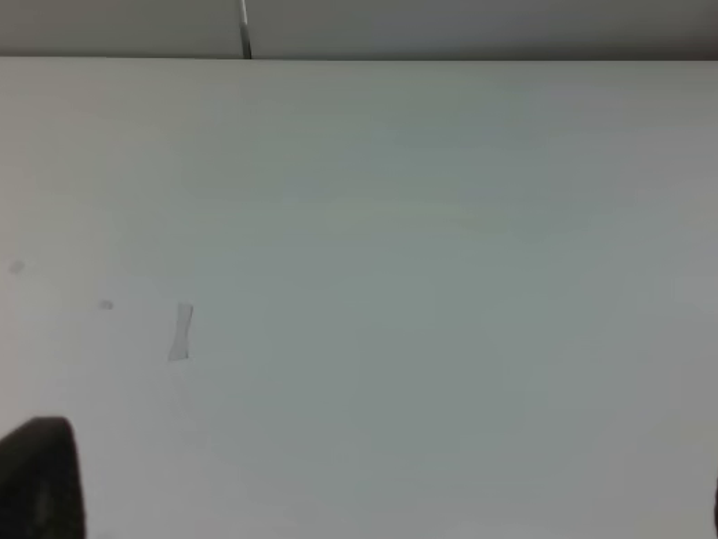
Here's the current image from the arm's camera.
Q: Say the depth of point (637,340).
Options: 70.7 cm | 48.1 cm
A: 48.1 cm
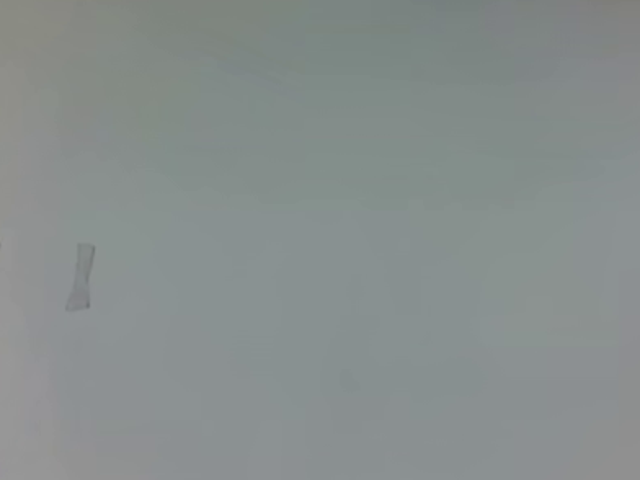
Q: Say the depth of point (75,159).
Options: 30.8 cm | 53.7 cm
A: 53.7 cm
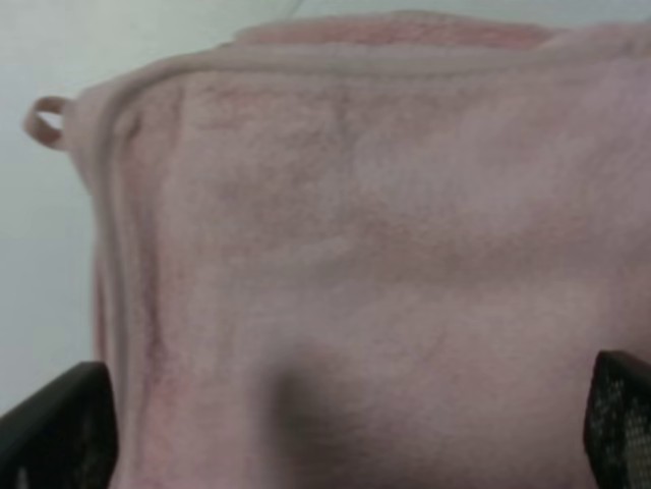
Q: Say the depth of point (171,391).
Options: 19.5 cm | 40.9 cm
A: 19.5 cm
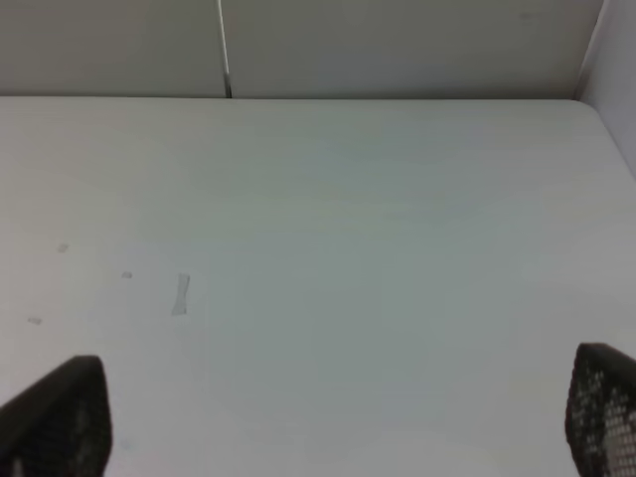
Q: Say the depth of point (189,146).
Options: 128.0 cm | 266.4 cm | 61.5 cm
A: 61.5 cm
